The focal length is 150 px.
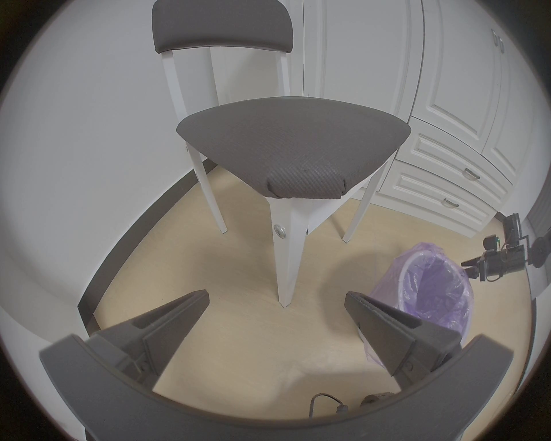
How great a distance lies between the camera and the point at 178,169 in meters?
0.701

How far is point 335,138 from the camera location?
0.099 m

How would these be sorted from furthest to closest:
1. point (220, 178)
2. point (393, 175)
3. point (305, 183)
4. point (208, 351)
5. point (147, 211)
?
1. point (220, 178)
2. point (147, 211)
3. point (393, 175)
4. point (208, 351)
5. point (305, 183)

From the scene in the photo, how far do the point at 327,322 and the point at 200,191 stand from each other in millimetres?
860

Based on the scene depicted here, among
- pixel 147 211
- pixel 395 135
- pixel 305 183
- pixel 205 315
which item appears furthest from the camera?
pixel 147 211

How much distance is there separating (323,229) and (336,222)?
0.077 metres

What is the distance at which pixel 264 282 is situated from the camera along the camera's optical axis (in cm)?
45.7

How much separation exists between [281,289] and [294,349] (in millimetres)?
215

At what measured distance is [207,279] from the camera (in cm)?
46.4

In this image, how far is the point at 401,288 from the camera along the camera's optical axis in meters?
0.201

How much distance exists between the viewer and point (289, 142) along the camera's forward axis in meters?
0.094

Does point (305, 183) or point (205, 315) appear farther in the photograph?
point (205, 315)

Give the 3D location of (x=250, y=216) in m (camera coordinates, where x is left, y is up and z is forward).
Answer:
(0.110, 0.021, 0.647)

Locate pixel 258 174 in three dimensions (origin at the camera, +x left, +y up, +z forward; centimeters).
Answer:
(1.0, 2.7, 8.1)

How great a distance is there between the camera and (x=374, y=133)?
4.74 inches

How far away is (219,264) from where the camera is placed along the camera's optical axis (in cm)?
50.2

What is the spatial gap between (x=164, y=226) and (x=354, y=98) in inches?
38.38

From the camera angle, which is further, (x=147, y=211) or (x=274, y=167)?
(x=147, y=211)

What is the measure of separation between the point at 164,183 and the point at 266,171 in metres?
0.815

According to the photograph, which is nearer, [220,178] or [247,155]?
[247,155]

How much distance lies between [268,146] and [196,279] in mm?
524

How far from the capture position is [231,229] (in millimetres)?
605

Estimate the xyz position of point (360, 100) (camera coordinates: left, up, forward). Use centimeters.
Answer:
(-29.4, 42.4, 38.3)
